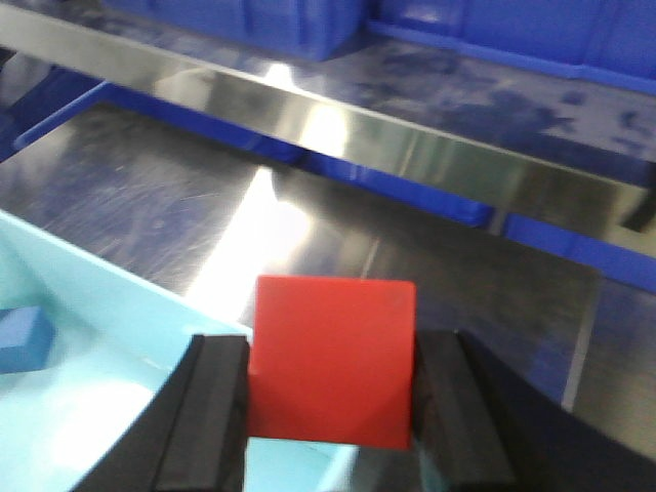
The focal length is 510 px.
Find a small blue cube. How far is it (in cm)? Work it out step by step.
Position in the image: (26, 328)
Endpoints: (27, 308), (27, 371)
Size in the image = 371 - 308 = 63 px
True size ~ 4.6 cm
Distance = focal length * true size / size in the image = 510 * 4.6 / 63 = 37.2 cm
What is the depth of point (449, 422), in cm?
8.4
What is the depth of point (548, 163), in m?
0.398
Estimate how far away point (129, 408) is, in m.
0.361
